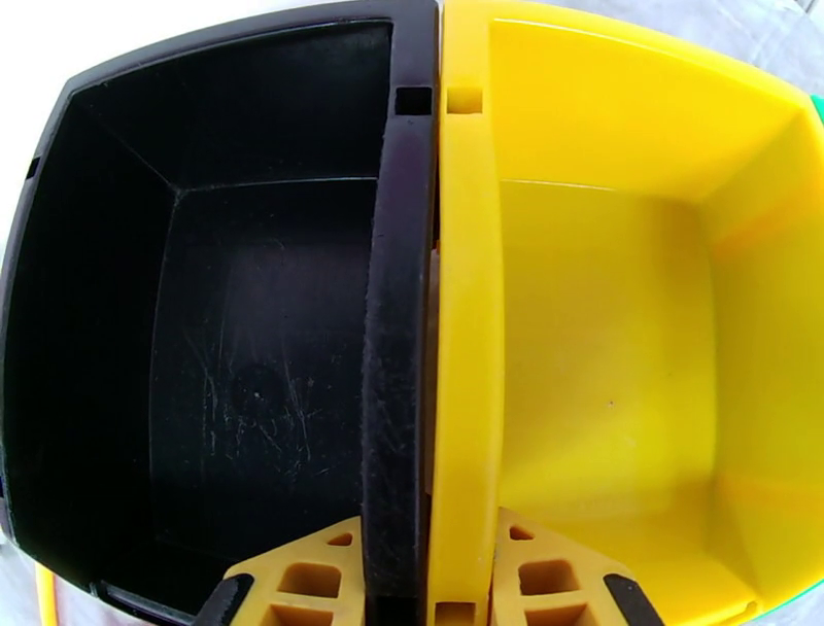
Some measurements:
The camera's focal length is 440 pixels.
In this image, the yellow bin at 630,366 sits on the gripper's right.
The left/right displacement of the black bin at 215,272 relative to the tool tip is 8cm to the left.
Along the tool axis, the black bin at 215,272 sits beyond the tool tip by 9cm.
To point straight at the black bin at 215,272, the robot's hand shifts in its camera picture up.
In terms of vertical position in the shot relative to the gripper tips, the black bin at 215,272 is further up.
